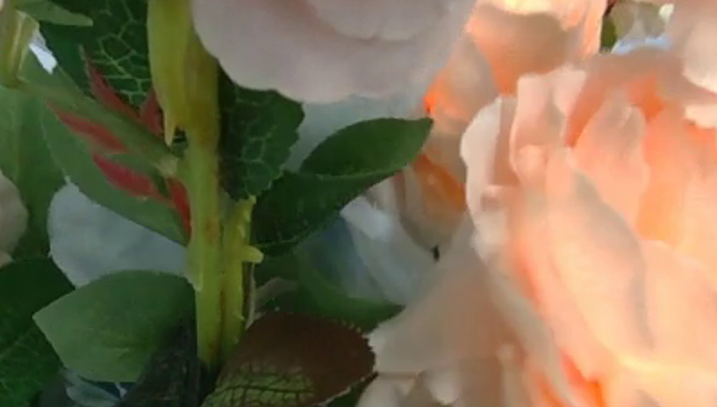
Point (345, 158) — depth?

Its depth is about 11.5 centimeters.

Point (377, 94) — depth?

Its depth is about 8.2 centimeters.

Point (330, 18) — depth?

Its depth is about 7.5 centimeters.

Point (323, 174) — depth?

Its depth is about 11.4 centimeters.

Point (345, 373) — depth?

Its depth is about 9.6 centimeters.

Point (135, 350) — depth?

Its depth is about 12.3 centimeters.

